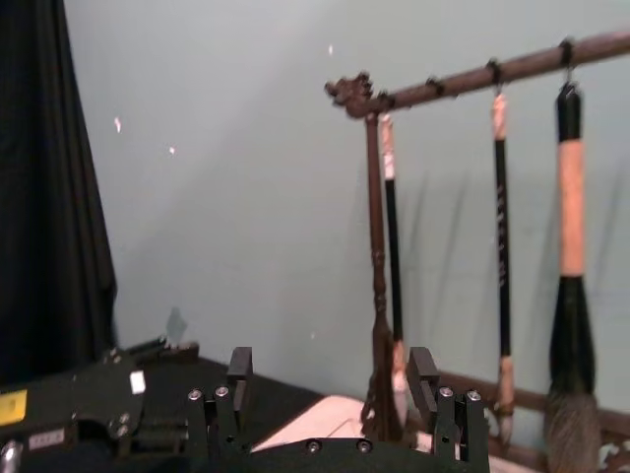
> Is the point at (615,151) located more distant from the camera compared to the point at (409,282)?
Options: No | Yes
No
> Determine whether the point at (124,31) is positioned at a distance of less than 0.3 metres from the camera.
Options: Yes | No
No
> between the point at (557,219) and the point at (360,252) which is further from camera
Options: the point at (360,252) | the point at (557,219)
the point at (360,252)
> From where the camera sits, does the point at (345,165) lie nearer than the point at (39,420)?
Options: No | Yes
No
